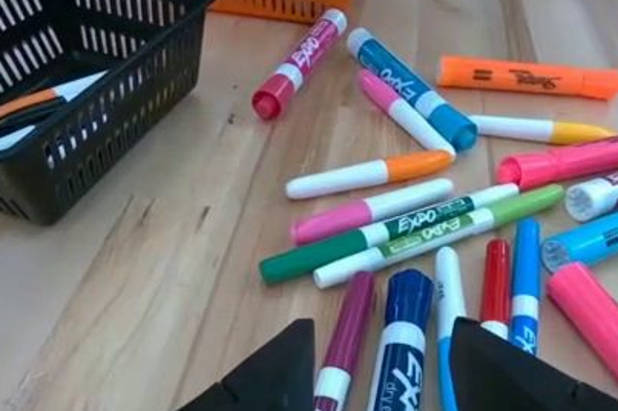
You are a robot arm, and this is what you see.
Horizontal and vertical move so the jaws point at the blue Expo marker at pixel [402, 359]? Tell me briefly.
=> Just 11 millimeters right and 37 millimeters down.
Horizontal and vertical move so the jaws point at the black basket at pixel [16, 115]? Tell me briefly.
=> Just 174 millimeters left and 38 millimeters up.
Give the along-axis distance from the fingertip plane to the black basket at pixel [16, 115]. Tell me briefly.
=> Roughly 160 millimeters ahead of the tips.
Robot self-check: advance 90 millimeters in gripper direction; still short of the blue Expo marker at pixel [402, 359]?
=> no
